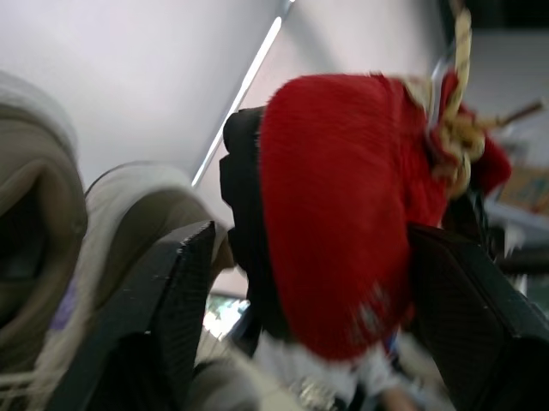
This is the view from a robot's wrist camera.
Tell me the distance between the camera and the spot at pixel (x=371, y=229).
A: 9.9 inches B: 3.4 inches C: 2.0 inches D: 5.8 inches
B

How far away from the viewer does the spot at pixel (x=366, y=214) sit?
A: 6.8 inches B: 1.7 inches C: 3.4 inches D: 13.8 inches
C

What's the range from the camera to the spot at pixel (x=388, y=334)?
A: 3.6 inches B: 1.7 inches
A

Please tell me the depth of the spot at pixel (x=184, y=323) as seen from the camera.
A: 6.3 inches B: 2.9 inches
B

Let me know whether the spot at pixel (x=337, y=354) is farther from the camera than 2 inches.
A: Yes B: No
A

